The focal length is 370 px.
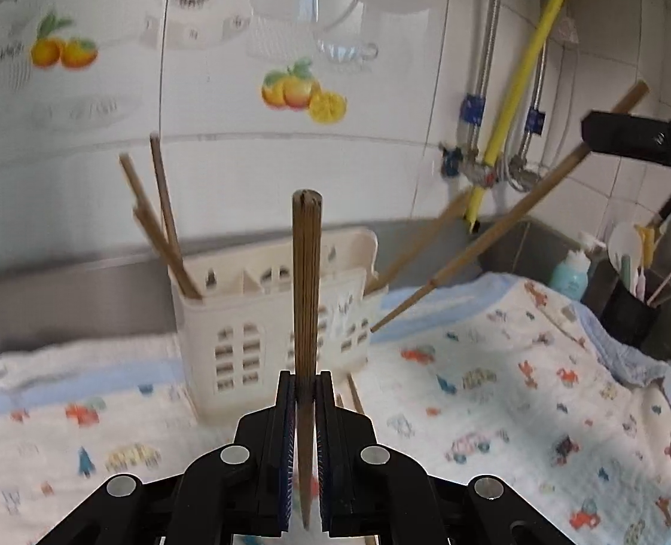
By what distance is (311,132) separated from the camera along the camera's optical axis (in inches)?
14.95

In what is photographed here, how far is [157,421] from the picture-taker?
11.43 inches

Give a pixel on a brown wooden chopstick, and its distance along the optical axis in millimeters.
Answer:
[306, 285], 97 millimeters

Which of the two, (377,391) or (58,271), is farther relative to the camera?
(377,391)

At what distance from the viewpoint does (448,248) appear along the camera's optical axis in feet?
1.82

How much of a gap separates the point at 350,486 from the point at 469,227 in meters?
0.54

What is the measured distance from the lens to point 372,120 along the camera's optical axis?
40.8 cm

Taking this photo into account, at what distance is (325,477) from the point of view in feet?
0.25

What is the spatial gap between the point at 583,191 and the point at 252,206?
1.900 feet

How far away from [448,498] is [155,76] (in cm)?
35.7

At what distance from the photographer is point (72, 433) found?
0.25 metres

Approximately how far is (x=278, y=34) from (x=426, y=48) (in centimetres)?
19.3

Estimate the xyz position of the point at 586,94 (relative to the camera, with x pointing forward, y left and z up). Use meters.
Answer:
(0.496, -0.463, 0.327)

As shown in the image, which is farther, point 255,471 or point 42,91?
point 42,91

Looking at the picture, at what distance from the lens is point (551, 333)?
515 millimetres

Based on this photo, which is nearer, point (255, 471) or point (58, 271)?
point (255, 471)

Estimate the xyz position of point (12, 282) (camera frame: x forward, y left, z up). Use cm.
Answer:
(25.4, 31.0, -0.6)

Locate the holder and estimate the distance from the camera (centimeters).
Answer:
(273, 321), 27.2 centimeters

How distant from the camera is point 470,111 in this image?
438 millimetres
